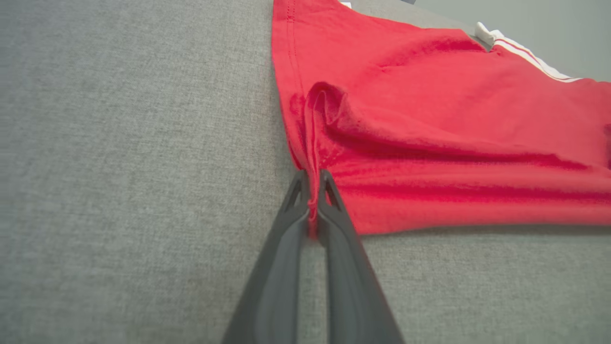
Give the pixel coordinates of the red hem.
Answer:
[312,201]

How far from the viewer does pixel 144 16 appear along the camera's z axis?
161 millimetres

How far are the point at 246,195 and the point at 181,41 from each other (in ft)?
0.390

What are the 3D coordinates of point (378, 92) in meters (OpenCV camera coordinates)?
(0.054, -0.052, 0.178)

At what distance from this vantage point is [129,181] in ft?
0.335

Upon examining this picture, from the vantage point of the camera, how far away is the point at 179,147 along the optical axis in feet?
0.378

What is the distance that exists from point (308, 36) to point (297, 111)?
0.295ft

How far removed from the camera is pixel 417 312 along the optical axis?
11.1cm

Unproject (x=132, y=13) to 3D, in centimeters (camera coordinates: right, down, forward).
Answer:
(-12.5, -10.5, 16.0)

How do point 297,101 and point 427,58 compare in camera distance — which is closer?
point 297,101

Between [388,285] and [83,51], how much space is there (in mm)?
215

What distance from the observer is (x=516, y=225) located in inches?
5.91

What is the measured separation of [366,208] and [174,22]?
183 mm

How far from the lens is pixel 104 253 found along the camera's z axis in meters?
0.088

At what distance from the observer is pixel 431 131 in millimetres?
154

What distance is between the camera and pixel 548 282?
13.6cm

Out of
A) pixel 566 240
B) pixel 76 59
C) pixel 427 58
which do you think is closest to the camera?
pixel 76 59
